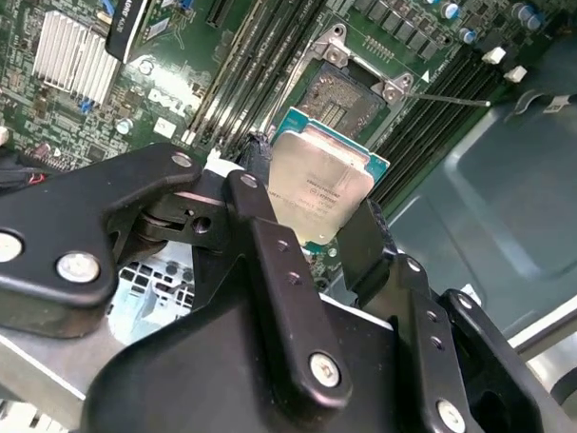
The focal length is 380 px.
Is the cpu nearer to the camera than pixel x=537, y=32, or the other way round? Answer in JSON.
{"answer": "cpu"}

